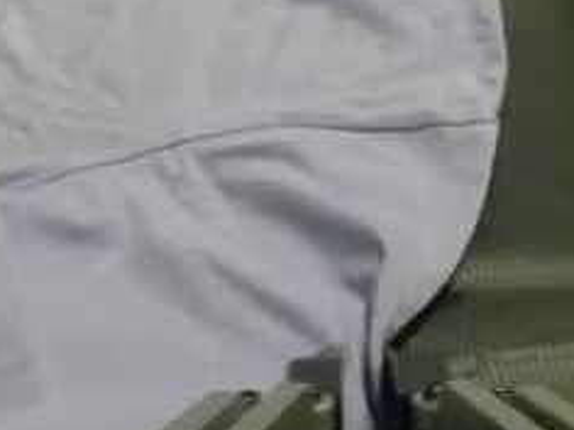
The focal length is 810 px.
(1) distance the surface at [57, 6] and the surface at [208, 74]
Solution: 104 millimeters
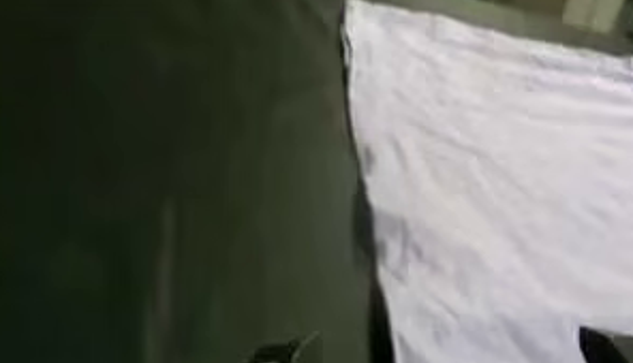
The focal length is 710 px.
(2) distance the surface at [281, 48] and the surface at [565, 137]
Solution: 201 millimeters
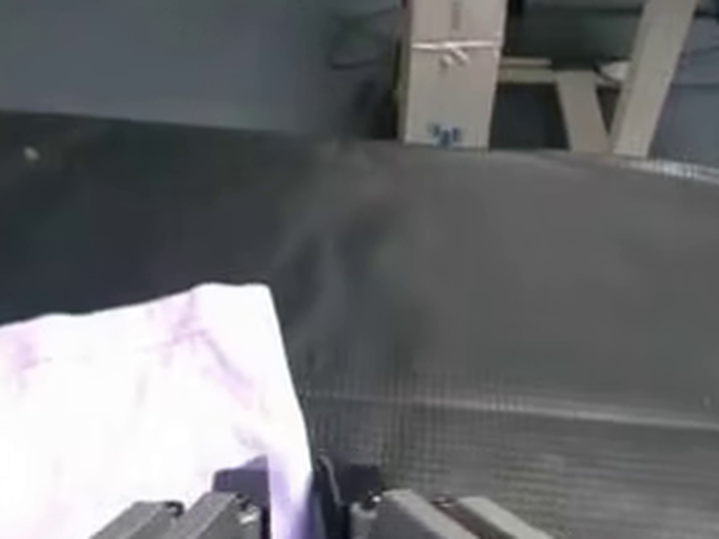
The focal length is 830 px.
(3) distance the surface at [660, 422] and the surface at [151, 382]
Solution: 150 millimeters
